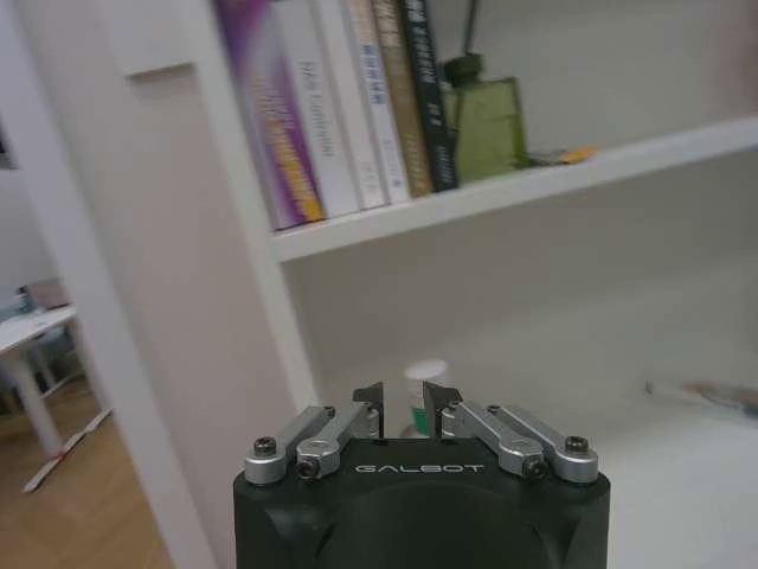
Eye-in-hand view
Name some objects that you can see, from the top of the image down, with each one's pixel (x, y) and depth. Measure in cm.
white book: [366, 50], 36.5 cm
brown book: [392, 59], 36.9 cm
white book: [341, 70], 36.5 cm
purple book: [267, 96], 36.5 cm
green glass bottle: [485, 119], 45.3 cm
black book: [448, 161], 39.2 cm
white book: [338, 192], 38.8 cm
white desk: [15, 333], 251.8 cm

